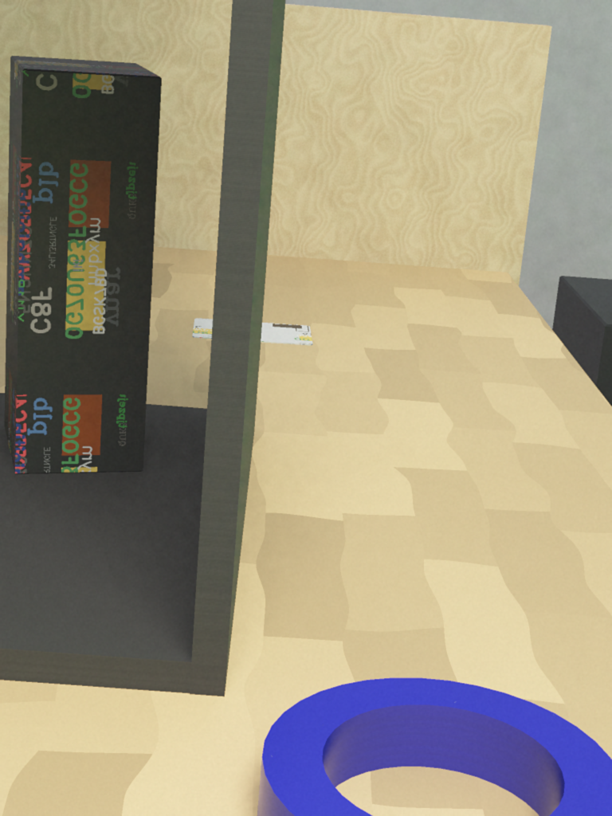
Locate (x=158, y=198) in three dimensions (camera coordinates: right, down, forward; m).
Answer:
(-0.135, -0.190, 1.288)

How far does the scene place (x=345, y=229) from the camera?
130.2cm

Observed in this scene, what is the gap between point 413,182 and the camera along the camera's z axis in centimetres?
129.0

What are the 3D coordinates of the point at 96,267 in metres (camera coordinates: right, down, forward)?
(-0.098, -0.066, 0.664)

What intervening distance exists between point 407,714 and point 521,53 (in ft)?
2.94

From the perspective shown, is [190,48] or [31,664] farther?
[190,48]

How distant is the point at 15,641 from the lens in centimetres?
52.3

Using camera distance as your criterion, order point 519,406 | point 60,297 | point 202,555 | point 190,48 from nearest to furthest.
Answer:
point 202,555 → point 60,297 → point 519,406 → point 190,48

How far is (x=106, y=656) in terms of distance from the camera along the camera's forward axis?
20.39 inches

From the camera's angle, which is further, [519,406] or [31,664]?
[519,406]

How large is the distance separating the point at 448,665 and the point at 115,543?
15.6 cm

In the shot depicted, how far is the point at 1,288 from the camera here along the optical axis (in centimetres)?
110.1

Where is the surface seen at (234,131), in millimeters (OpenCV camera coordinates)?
(-23, -90, 460)

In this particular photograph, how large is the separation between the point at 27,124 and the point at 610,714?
35.6 centimetres

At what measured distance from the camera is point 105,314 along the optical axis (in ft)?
2.21

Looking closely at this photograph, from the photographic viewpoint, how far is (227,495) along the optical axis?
19.62 inches

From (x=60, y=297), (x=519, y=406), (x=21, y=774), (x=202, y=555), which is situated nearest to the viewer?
(x=21, y=774)

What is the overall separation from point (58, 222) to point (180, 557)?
6.60 inches

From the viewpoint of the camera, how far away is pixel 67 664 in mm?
519

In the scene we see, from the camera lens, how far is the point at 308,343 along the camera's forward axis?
1013mm

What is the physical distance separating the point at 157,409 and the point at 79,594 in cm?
24.7

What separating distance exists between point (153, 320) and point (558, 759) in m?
0.65
